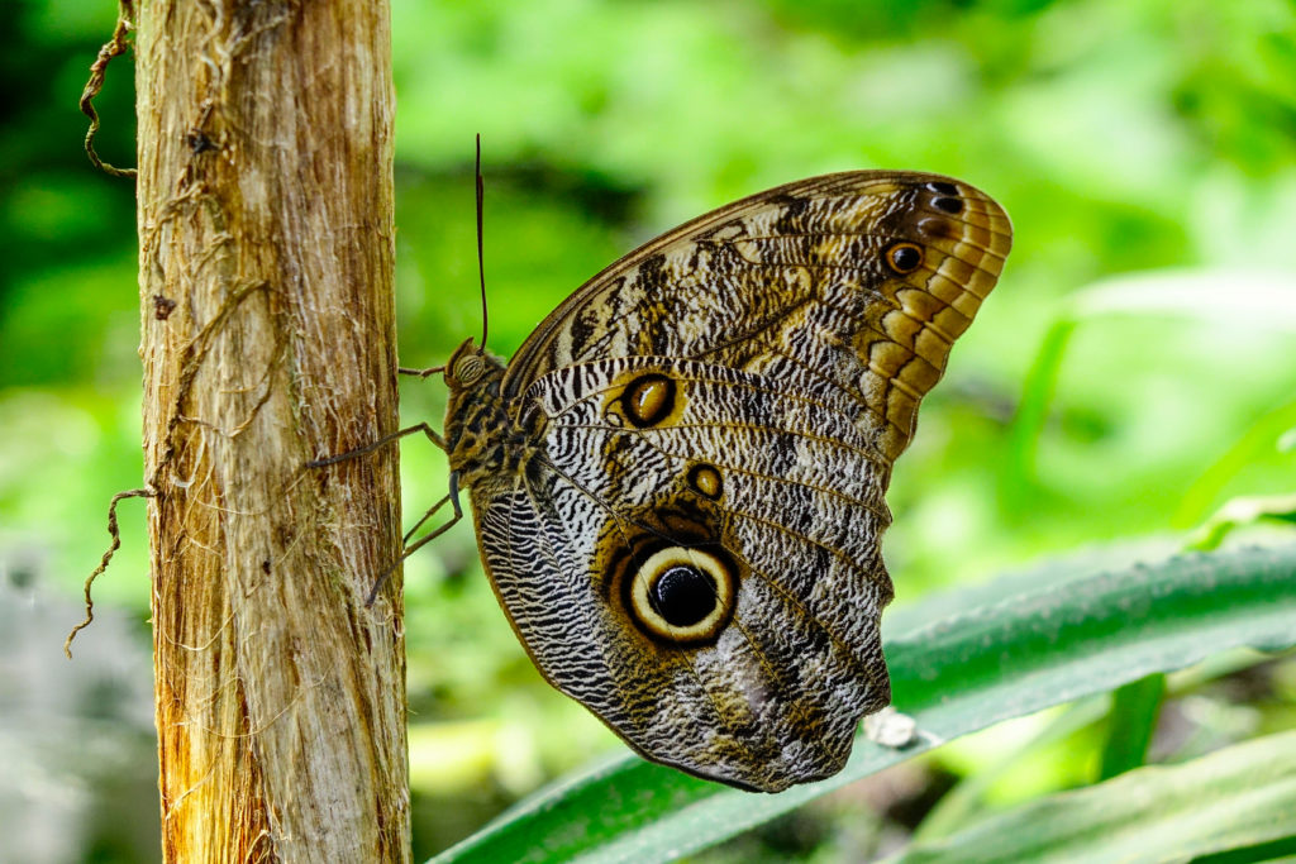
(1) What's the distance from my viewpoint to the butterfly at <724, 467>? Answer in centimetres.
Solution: Approximately 22.4 centimetres.
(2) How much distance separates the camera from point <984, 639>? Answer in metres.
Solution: Approximately 0.227 metres.
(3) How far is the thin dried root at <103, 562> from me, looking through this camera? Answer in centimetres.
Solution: Approximately 18.5 centimetres.
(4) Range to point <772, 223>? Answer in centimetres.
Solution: Approximately 21.8 centimetres.
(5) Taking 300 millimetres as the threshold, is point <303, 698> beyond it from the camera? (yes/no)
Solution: No.
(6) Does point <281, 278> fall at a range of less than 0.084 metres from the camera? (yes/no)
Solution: No.
